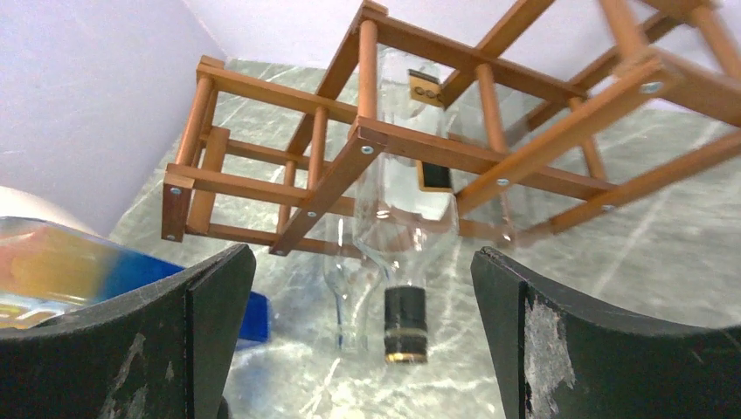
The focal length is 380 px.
The distance from the fingertips to the rack seen at x=652, y=73 is 16.7 cm.
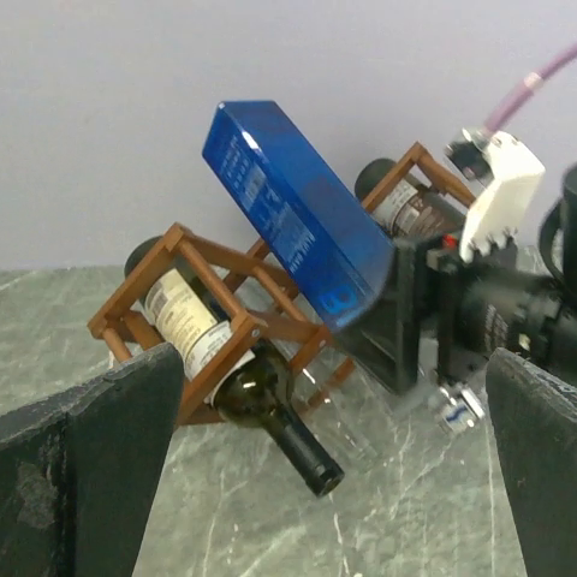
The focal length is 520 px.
The distance from the fingertips to the wine rack seen at x=120, y=327 is 37.2 cm.
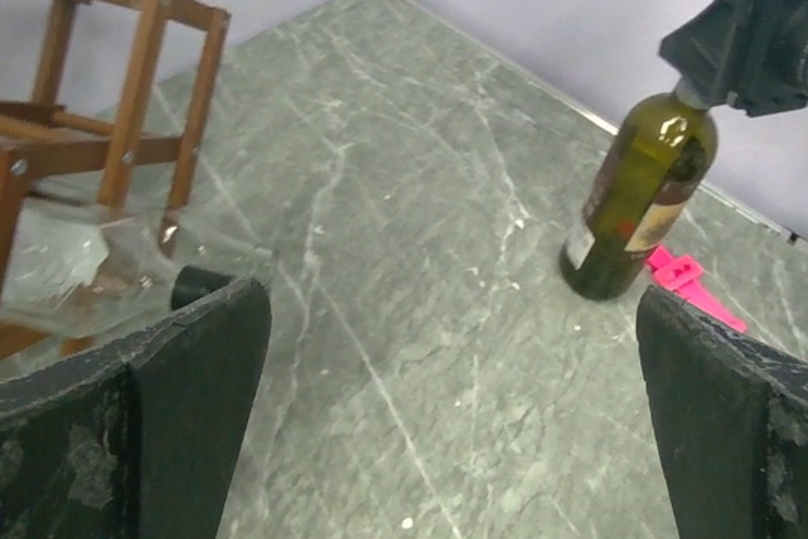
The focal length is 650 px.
The distance from the fingertips to the bottle seen at x=662, y=153 is 35.9 cm.
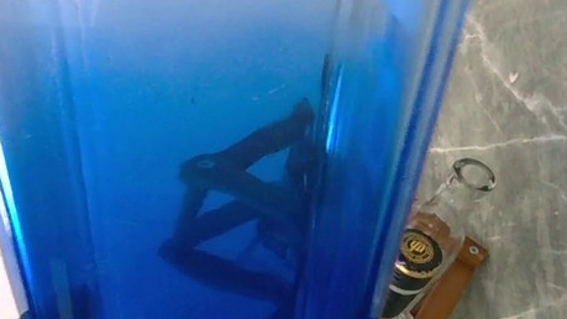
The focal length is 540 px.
The distance from the fingertips to the blue bottle seen at x=199, y=78 is 9.3 cm.
